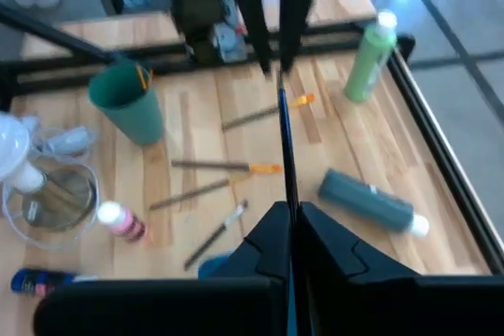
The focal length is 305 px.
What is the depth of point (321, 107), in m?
0.568
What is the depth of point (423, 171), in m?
0.513
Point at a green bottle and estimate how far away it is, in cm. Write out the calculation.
Pixel: (368, 56)
Opposite edges: (357, 51), (386, 61)
Apparent span = √((386 - 357)² + (61 - 51)²) = 31 px
Actual span ≈ 4.9 cm
Depth = focal length · actual span / apparent span = 305 · 4.9 / 31 = 48.2 cm
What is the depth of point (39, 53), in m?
0.596
